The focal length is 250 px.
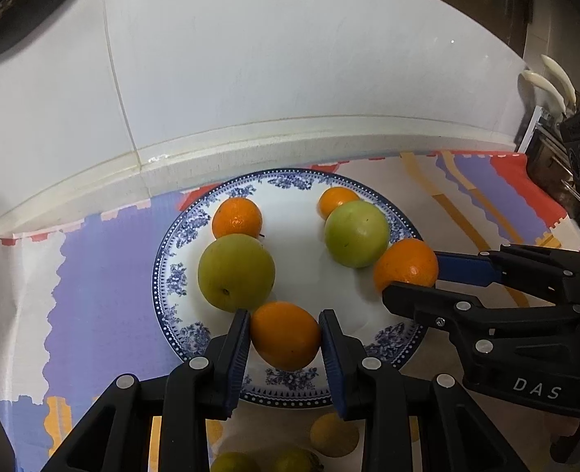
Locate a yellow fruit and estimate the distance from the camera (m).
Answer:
[335, 435], 0.095 m

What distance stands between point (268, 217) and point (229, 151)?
0.080 metres

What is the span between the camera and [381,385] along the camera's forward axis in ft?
0.208

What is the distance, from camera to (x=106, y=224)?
0.211m

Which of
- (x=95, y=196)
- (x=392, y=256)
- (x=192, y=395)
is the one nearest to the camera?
(x=192, y=395)

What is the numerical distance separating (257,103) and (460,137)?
0.324 metres

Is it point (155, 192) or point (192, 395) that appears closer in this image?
point (192, 395)

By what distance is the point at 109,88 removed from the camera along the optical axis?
15.3 centimetres

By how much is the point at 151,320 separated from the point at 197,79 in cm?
20.6

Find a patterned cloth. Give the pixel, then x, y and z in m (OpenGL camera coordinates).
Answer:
(95, 286), at (-0.171, -0.041, -0.170)

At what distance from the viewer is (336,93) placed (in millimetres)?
238

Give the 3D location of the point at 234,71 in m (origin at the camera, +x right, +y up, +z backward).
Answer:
(-0.050, 0.151, -0.191)

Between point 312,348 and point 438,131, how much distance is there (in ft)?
1.182

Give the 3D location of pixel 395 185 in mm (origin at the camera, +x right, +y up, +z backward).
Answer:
(121, 60, -268)

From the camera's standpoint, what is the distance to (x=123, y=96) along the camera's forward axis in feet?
0.540

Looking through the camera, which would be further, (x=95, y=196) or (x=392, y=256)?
(x=95, y=196)

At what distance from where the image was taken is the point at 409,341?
5.44 inches

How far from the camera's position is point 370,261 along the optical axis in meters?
0.173

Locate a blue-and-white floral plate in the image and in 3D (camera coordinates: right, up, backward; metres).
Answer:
(173,236), at (-0.097, 0.000, -0.194)

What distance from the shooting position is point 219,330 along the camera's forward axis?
14.8cm
